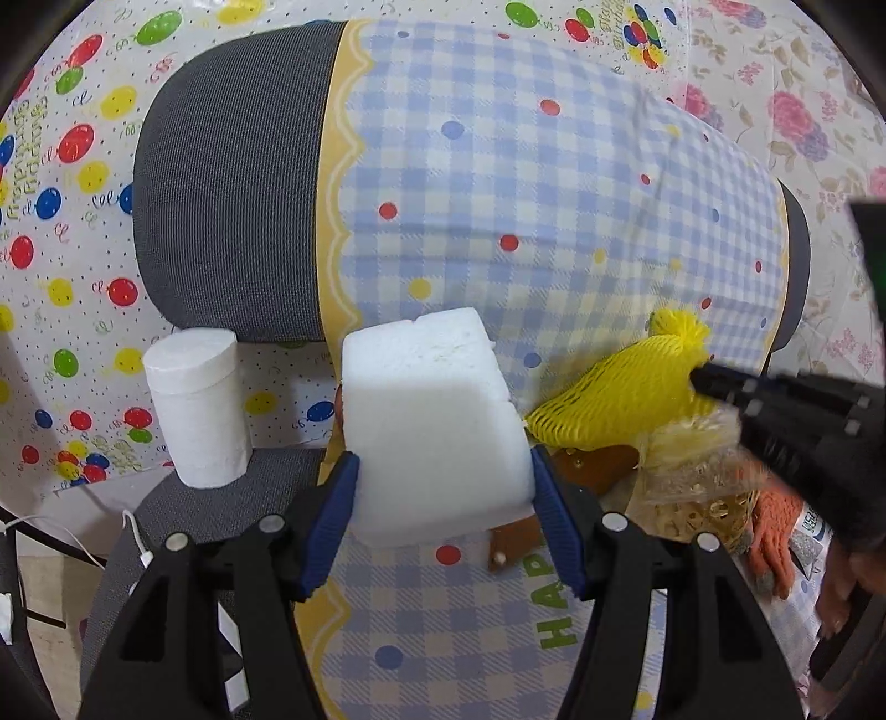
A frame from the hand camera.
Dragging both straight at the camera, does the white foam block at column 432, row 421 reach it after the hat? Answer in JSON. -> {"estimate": "no"}
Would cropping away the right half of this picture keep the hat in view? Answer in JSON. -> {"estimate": "no"}
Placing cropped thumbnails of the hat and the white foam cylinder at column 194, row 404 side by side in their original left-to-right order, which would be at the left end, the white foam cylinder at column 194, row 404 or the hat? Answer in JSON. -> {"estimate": "the white foam cylinder"}
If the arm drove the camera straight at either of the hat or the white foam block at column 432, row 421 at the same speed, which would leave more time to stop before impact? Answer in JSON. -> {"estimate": "the hat"}
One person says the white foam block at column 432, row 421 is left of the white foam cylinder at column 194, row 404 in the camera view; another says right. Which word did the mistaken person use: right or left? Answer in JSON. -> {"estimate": "left"}
